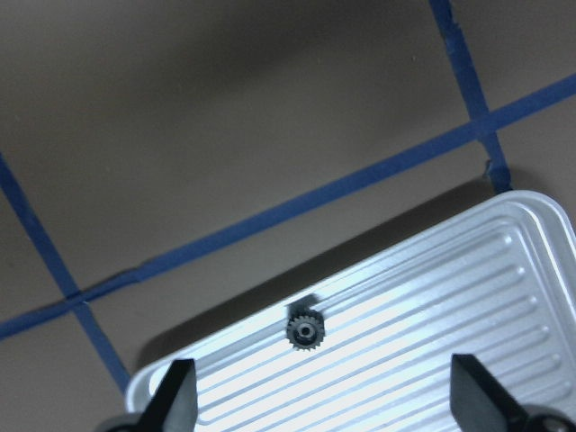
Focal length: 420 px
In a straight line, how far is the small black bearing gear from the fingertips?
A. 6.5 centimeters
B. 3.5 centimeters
A.
